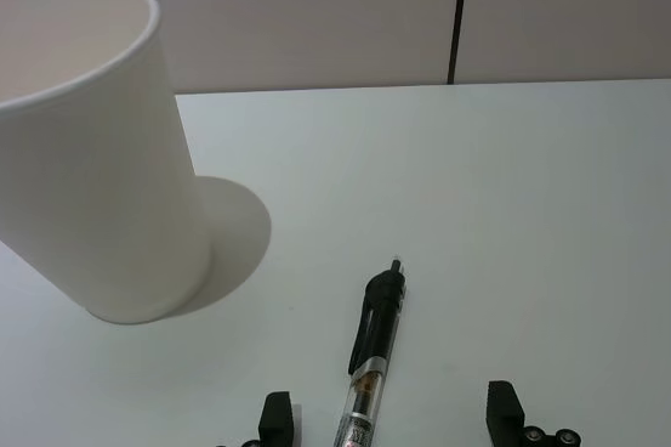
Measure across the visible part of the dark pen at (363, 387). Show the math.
Actual size ≈ 1.3 cm
Opposite edges: (350, 384), (381, 391)
Apparent size = √((381 − 350)² + (391 − 384)²) = 32 px
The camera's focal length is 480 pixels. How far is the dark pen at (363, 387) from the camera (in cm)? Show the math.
Depth = focal length × actual size ÷ apparent size = 480 × 1.3 ÷ 32 = 19.5 cm
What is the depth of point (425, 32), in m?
0.311
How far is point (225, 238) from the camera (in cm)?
26.1
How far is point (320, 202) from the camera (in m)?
0.273
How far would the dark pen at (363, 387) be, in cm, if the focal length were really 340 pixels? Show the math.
Depth = focal length × actual size ÷ apparent size = 340 × 1.3 ÷ 32 = 13.8 cm
